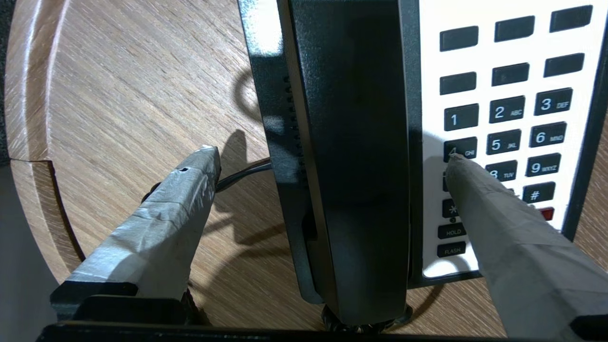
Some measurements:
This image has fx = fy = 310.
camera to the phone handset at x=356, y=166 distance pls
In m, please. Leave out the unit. 0.118
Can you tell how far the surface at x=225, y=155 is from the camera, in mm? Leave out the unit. 188
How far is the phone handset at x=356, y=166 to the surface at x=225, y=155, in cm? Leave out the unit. 9.7
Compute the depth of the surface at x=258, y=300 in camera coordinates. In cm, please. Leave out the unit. 21.8
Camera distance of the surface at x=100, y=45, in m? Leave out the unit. 0.167
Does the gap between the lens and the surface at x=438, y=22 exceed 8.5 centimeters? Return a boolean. true
